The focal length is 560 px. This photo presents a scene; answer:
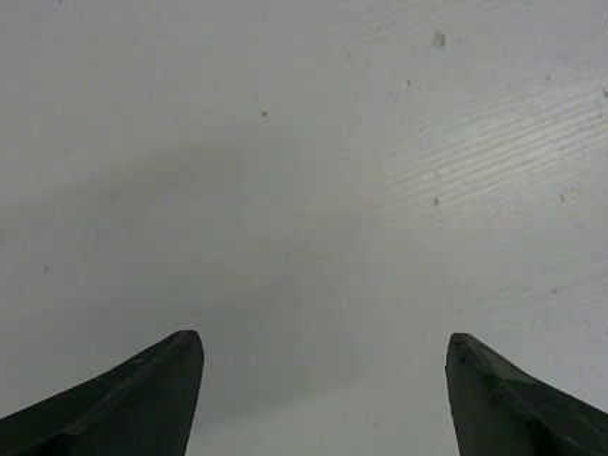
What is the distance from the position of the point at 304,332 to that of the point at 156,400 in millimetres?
192

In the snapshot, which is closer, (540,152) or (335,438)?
(540,152)

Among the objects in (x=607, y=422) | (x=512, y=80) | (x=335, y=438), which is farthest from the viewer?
(x=335, y=438)

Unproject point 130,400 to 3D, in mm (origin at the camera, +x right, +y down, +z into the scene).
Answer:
(-32, 32, 105)

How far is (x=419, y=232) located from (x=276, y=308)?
88 mm

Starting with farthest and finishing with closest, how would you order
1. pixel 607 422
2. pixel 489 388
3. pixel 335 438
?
pixel 335 438
pixel 489 388
pixel 607 422

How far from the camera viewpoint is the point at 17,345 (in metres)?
0.322

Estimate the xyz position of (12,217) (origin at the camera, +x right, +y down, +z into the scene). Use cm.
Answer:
(-16.0, -0.5, 31.7)

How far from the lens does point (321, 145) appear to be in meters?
0.300

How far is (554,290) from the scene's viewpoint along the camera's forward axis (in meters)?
0.294

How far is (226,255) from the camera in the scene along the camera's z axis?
30.8 cm

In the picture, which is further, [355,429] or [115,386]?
[355,429]

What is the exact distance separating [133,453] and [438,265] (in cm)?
22.1

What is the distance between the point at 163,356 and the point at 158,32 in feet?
0.736

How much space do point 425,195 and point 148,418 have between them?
215 mm

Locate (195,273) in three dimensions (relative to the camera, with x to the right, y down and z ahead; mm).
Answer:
(-59, 25, 310)

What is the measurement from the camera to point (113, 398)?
0.099m

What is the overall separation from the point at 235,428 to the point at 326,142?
168mm

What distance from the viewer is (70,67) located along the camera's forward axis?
309 millimetres

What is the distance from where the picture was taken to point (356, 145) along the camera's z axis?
0.298 meters

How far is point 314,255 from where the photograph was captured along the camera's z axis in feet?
0.998

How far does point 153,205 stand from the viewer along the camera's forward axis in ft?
1.016
